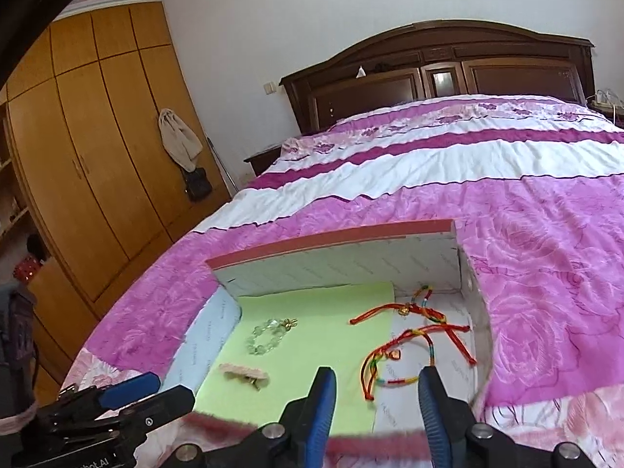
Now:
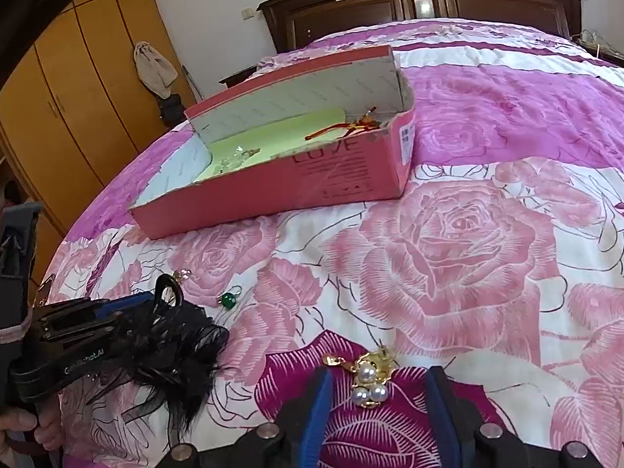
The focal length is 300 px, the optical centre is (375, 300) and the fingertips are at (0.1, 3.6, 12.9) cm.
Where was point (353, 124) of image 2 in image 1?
[406, 306]
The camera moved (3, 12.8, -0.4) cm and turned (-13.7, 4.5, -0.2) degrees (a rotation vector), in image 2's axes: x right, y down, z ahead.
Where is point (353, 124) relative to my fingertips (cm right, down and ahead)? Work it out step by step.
Match in image 1: (406, 306)
Lens distortion: too large to triangulate
Depth ≈ 27.6 cm
Right of the camera ≈ -2.3 cm
Down from the camera ≈ -18.6 cm
From the fingertips = (right, down, depth) - fingertips = (-2.3, -18.6, 27.6) - (0.1, 3.6, 12.9) = (-2.4, -22.2, 14.7) cm
Would closing now pinch that exact spot? no
